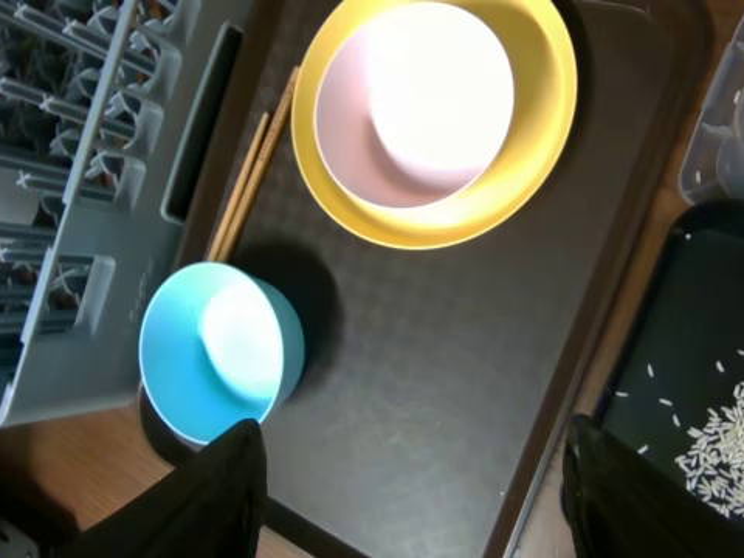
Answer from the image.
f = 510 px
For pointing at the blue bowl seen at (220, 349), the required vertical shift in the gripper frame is down.
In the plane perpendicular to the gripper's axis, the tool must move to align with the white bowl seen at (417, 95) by 0.7 cm right and 4.3 cm up.
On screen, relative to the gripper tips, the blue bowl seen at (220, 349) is higher.
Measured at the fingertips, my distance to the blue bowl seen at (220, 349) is 32.0 cm.
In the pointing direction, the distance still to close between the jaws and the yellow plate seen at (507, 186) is 22.9 cm.
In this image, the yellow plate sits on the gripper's right.
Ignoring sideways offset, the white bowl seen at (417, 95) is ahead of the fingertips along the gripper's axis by 27.3 cm.
